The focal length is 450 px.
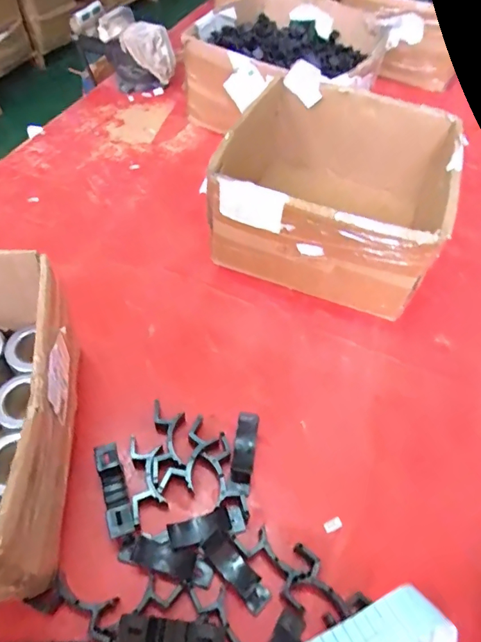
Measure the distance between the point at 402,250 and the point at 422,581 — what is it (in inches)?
14.80

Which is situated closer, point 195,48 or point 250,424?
point 250,424

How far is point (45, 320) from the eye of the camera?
0.44m

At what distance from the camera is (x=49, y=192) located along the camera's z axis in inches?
33.04

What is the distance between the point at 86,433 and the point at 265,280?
353 mm

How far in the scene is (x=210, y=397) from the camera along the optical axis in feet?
1.99

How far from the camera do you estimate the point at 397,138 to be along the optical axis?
0.78m

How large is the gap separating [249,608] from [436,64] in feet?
3.94

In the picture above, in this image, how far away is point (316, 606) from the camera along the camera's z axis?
452mm

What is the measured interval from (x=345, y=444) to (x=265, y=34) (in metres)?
0.90

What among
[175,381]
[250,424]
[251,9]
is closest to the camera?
[250,424]

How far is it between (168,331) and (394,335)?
333mm

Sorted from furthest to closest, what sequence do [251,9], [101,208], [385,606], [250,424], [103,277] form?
[251,9], [101,208], [103,277], [250,424], [385,606]

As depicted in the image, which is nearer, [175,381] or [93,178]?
[175,381]

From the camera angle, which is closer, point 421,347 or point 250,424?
point 250,424

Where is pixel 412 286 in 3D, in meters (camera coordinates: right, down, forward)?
(0.236, -0.048, 0.614)

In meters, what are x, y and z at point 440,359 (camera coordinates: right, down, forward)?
(0.293, 0.056, 0.653)

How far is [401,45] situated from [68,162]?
0.81 meters

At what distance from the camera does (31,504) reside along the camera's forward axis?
14.41 inches

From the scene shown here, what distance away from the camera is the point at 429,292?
72.3 cm

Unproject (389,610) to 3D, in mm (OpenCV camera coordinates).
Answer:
(143, 278, 430)

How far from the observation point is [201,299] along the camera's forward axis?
0.70 metres

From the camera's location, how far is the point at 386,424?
58.5cm
